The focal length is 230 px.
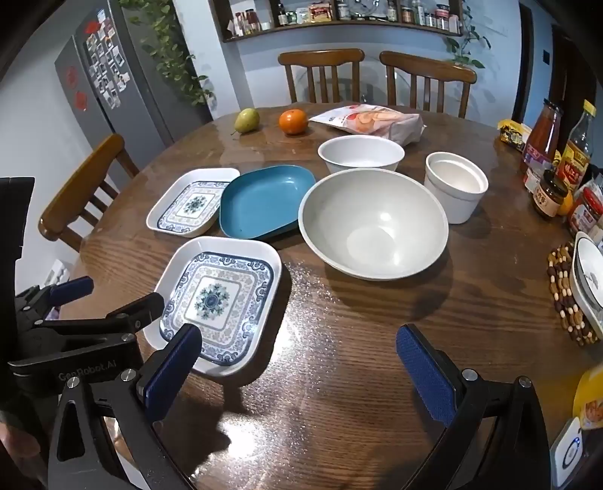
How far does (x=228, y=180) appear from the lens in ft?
1.17

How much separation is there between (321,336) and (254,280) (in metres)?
0.09

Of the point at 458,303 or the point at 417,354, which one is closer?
the point at 417,354

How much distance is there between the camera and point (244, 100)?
4.002 ft

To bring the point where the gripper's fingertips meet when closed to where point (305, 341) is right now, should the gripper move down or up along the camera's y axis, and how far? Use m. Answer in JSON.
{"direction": "down", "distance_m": 0.039}

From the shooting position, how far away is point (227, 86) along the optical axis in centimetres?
107.4

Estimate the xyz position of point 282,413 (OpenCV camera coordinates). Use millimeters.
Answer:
(-14, 131, 164)

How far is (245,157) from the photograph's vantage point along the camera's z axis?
0.41m

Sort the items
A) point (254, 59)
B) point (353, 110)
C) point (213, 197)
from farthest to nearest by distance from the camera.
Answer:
point (254, 59), point (353, 110), point (213, 197)

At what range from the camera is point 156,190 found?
0.41m

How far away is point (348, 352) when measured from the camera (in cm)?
18.7

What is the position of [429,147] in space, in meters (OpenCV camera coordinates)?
(0.244, -0.207, 0.353)

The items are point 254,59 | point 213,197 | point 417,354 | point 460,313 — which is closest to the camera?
point 417,354

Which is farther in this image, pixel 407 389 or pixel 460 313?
pixel 460 313

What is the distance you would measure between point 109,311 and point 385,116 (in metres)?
0.54

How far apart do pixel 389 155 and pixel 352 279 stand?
19.2cm

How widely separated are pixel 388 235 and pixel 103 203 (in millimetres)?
744

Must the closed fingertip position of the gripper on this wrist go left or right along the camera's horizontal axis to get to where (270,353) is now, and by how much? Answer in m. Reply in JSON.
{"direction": "left", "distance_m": 0.028}

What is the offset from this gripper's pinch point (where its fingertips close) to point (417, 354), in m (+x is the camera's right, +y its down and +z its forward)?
(0.051, 0.006, -0.043)

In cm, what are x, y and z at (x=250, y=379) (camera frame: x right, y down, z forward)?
(-4.4, 10.9, 18.5)

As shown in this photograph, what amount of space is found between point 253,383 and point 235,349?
36 millimetres

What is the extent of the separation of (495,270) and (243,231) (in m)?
0.32

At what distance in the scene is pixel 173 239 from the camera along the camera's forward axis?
0.31 meters

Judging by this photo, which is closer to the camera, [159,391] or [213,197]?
[159,391]

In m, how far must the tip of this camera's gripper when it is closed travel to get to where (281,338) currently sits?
0.09

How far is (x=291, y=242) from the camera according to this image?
26.7 cm

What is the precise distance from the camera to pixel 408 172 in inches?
12.37
